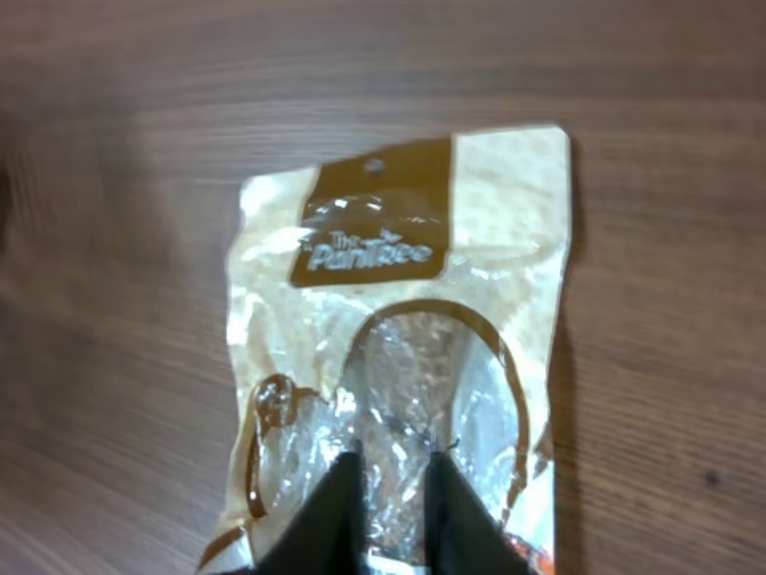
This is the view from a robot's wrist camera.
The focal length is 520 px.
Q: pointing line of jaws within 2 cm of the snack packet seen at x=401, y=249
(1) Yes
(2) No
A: (1) Yes
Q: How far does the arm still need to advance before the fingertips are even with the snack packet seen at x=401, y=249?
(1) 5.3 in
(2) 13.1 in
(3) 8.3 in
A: (1) 5.3 in
